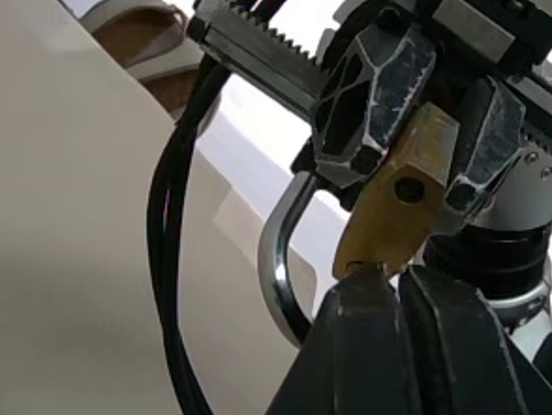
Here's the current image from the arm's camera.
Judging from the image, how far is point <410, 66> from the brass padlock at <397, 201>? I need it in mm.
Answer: 38 millimeters.
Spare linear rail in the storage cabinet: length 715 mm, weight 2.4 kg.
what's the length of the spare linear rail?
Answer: 715 mm
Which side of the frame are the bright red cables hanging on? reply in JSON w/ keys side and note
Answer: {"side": "left", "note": "the cables are black, not bright red"}
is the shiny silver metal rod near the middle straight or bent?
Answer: Bent
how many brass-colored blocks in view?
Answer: Just one
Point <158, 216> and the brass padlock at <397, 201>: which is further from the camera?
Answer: Point <158, 216>.
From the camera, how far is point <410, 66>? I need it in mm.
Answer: 147 millimeters.
